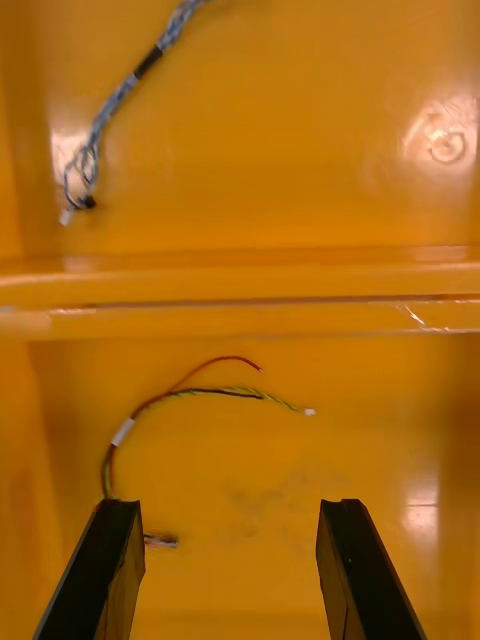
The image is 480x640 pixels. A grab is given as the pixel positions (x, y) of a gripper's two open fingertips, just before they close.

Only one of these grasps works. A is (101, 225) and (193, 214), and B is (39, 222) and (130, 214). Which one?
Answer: B

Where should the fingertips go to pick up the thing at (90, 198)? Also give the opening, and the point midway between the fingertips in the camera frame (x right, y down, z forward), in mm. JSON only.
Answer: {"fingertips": [[42, 230], [123, 190]], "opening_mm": 55, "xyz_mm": [-89, -65, 234]}

